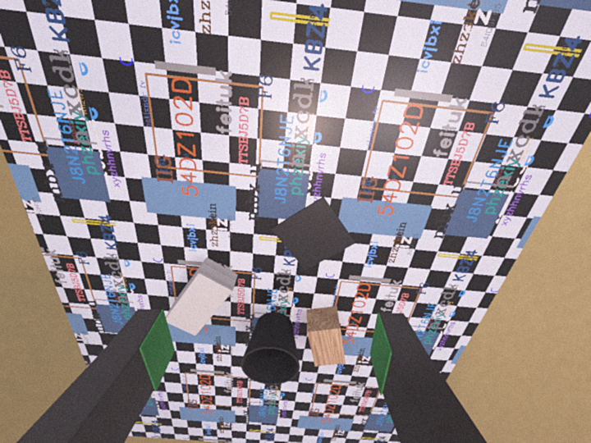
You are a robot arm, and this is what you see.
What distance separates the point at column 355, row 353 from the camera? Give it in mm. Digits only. 515
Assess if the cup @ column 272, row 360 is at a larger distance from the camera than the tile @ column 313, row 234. Yes.
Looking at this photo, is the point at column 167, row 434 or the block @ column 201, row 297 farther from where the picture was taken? point at column 167, row 434
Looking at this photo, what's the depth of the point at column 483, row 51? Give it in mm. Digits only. 290
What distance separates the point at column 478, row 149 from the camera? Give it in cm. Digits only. 33.7
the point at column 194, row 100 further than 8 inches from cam Yes.
